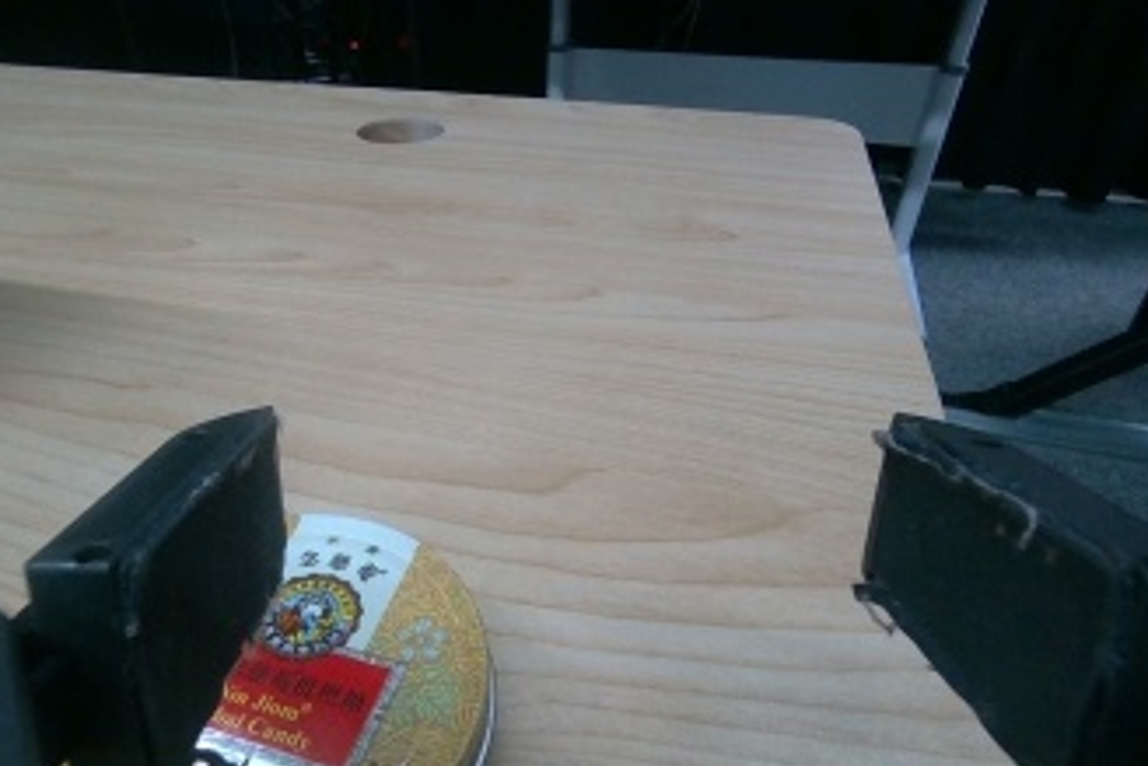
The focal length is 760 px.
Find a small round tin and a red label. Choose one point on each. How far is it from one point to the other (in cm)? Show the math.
Small round tin: at (355, 722), depth ≈ 11.3 cm
Red label: at (295, 708), depth ≈ 11.5 cm
Offset in the image plane ≈ 1.0 cm
Depth offset = 11.5 - 11.3 = 0.2 cm
Straight-line distance = √(offset in the image plane² + depth offset²) = √(1.0² + 0.2²) = 1.0 cm
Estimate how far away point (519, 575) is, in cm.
16.6
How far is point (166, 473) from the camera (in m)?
0.077
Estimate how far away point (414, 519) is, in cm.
18.0
